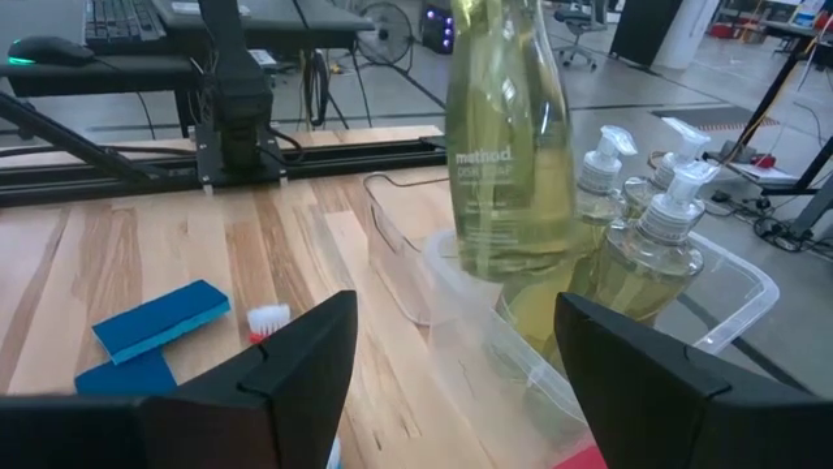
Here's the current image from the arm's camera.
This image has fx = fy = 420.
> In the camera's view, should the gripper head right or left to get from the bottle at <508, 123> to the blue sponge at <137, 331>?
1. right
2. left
2
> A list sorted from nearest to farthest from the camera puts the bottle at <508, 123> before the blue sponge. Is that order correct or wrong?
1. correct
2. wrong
1
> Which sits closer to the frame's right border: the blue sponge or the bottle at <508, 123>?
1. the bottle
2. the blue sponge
1
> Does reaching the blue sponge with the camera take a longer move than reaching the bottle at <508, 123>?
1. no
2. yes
2
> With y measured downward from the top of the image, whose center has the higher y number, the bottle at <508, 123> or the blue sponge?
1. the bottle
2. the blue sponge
2
